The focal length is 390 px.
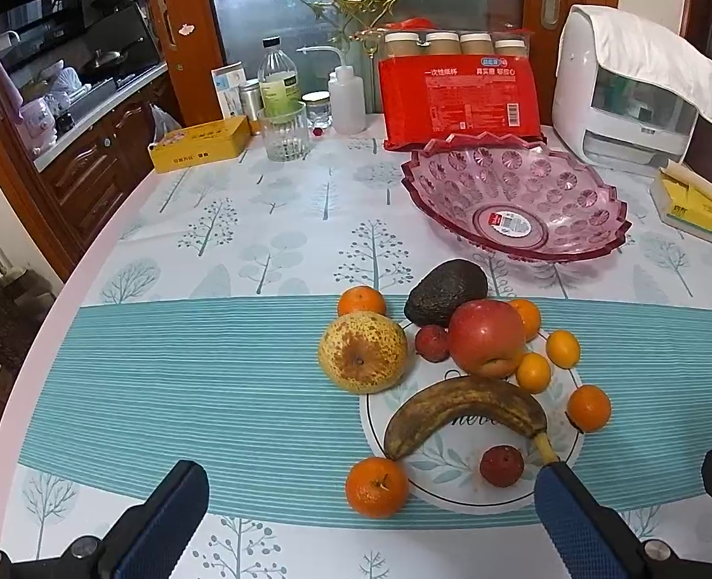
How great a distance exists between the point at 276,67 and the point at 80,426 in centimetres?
64.3

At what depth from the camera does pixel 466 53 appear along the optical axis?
21.83 inches

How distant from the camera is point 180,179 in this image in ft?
2.104

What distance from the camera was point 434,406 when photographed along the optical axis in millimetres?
280

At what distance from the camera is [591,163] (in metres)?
0.580

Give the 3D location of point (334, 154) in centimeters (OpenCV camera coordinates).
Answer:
(-3.7, -22.7, 62.6)

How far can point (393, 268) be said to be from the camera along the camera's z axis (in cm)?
42.5

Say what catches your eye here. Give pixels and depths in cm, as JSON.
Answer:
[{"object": "yellow box", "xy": [198, 143], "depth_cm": 64.5}, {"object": "avocado", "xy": [445, 292], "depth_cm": 33.4}, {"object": "red apple", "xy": [487, 336], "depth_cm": 29.0}, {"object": "brown banana", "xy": [464, 409], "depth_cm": 28.2}, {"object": "red package", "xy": [457, 96], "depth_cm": 56.0}, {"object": "spotted pear", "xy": [364, 353], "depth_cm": 29.3}]

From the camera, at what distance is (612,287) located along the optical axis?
387 mm

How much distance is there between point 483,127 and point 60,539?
0.785 metres

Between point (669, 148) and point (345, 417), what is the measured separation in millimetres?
706

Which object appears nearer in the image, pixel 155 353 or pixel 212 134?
pixel 155 353

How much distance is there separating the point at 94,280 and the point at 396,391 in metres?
0.457

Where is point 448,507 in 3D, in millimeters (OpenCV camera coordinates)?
(69, 159, 250)

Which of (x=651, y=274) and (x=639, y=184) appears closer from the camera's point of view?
(x=651, y=274)

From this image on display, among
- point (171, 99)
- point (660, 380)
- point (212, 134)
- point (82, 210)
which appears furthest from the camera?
point (171, 99)

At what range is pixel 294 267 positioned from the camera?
0.439m

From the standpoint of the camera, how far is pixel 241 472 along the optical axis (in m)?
0.281
